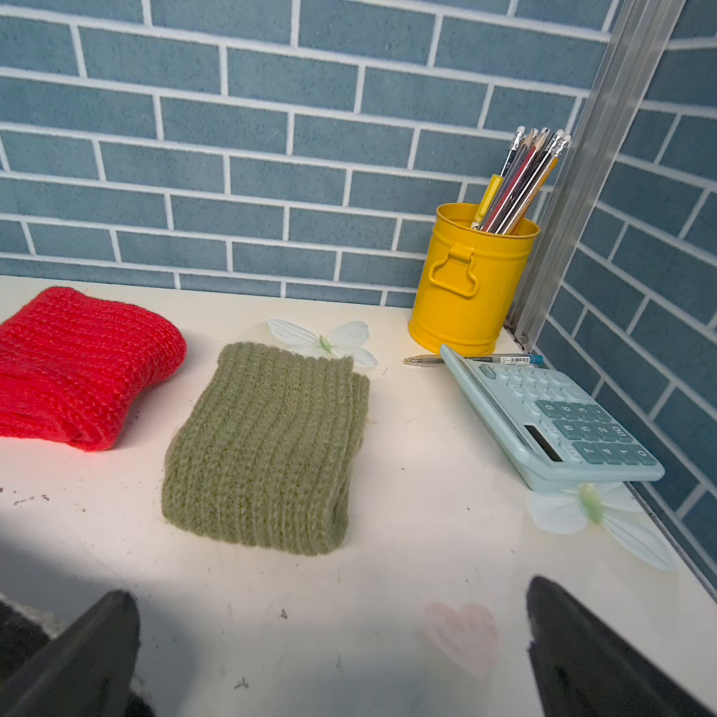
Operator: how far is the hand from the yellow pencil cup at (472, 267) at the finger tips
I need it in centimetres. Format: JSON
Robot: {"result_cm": 32.3}
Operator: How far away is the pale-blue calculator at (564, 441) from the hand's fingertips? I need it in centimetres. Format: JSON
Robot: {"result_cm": 26.4}
